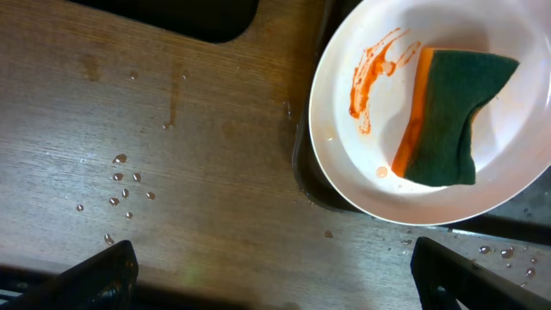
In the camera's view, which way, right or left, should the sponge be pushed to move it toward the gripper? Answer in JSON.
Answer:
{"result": "left"}
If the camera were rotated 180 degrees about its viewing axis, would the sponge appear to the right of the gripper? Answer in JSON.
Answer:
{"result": "no"}
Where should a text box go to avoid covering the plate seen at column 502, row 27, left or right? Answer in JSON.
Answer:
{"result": "left"}
